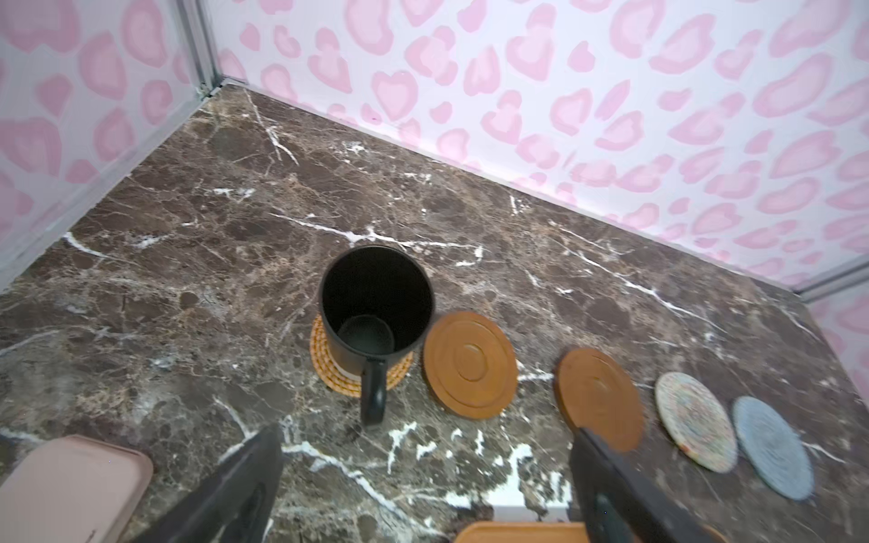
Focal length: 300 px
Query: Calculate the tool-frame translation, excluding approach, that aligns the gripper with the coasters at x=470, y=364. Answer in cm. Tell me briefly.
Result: Shift 5.4 cm to the right and 14.6 cm down.
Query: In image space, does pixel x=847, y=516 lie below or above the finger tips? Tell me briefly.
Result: Pixel x=847, y=516 appears below the finger tips in the picture.
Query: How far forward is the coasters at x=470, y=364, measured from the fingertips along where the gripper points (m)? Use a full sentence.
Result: In the pointing direction, the distance still to close between the jaws and the coasters at x=470, y=364 is 0.191 m.
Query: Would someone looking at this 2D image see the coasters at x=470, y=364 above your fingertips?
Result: Yes.
